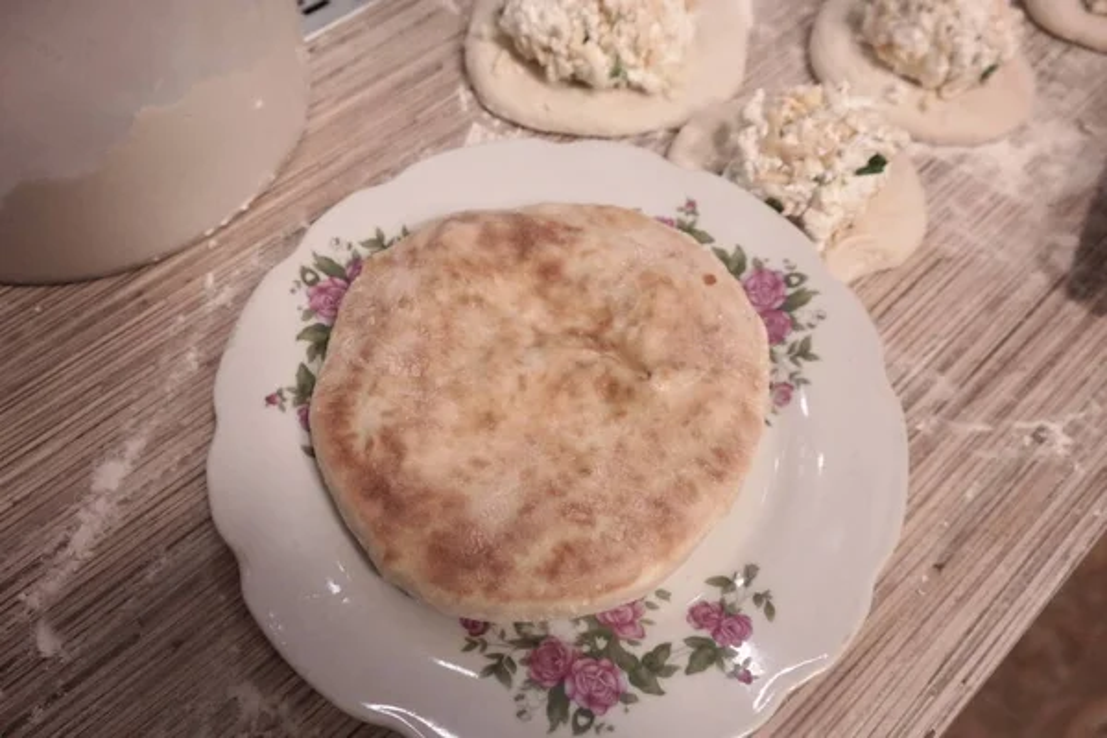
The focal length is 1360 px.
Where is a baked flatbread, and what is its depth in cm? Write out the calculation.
Position in the image: (537, 408)
Opposite edges: (327, 486), (762, 327)
Apparent span = √((762 − 327)² + (486 − 327)²) = 463 px
Physical span ≈ 15.5 cm
Depth = focal length × physical span / apparent span = 1360 × 15.5 / 463 = 45.5 cm
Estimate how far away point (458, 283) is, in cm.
47.9
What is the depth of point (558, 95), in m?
0.594
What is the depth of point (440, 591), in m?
0.424
